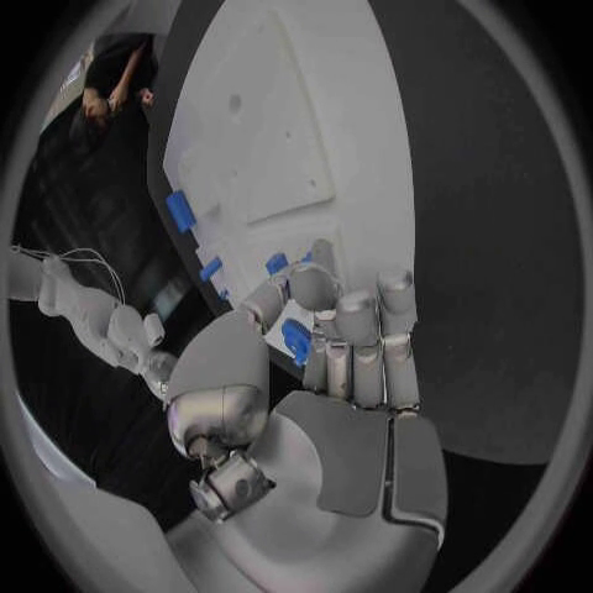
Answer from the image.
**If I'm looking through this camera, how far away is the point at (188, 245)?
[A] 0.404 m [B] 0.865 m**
[A]

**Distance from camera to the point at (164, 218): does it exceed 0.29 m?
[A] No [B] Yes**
[B]

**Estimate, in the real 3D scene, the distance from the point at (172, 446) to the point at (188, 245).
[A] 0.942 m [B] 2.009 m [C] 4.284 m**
[A]

